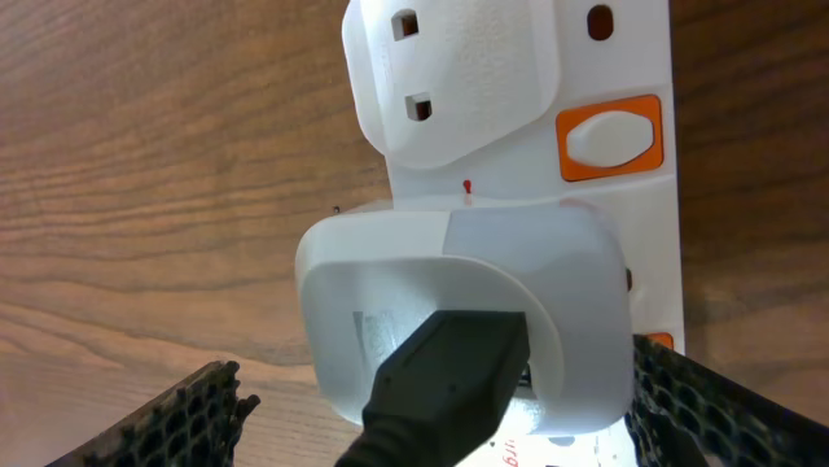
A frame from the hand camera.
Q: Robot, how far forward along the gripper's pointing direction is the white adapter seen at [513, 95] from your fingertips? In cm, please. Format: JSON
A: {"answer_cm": 2.2}
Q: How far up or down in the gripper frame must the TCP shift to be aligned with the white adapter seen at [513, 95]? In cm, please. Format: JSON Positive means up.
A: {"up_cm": 6.0}
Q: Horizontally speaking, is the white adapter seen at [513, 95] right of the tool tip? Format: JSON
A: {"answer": true}
